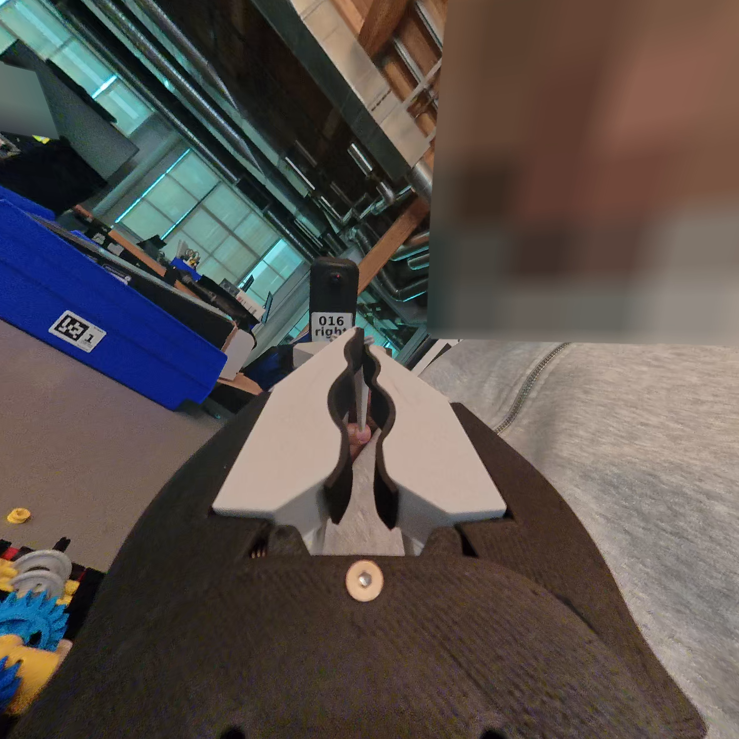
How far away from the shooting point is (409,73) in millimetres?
2763

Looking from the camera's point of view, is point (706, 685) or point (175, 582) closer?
point (175, 582)

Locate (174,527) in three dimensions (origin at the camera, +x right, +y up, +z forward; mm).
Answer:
(-39, -31, 61)

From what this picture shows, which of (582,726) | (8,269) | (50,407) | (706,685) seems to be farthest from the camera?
(8,269)

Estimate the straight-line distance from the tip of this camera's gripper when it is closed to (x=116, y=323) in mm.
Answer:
358

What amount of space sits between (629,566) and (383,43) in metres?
3.739

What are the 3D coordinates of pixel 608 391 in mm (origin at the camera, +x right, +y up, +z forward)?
(151, -14, 195)

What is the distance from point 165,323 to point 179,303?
58 millimetres

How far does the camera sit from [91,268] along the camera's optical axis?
1.087ft

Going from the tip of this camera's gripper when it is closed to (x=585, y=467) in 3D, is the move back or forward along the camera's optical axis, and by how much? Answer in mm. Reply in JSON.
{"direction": "forward", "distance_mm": 19}

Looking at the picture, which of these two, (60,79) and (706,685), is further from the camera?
(60,79)

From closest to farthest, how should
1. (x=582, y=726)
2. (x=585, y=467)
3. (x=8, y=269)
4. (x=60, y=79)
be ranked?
1. (x=582, y=726)
2. (x=585, y=467)
3. (x=8, y=269)
4. (x=60, y=79)

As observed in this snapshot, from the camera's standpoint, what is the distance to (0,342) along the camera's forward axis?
0.934 ft

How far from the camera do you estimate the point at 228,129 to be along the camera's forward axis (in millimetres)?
4419

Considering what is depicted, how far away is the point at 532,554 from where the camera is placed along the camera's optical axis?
58 mm

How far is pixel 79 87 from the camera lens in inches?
171.49

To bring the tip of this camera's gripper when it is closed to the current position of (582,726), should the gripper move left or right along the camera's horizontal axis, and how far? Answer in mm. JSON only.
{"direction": "right", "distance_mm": 26}

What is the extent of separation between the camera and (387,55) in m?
2.719

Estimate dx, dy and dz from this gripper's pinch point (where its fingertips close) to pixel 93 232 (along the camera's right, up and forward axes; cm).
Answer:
(-312.1, 153.6, 335.1)

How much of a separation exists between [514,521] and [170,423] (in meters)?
0.423

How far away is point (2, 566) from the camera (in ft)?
0.372

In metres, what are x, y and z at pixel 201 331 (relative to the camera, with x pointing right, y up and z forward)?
(-0.238, 0.054, 0.441)

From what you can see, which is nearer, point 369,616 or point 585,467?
point 369,616

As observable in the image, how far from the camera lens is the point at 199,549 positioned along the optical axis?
5.8 cm

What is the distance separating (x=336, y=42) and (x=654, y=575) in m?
3.099

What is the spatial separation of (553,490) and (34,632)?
0.138 m

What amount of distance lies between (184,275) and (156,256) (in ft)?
1.741
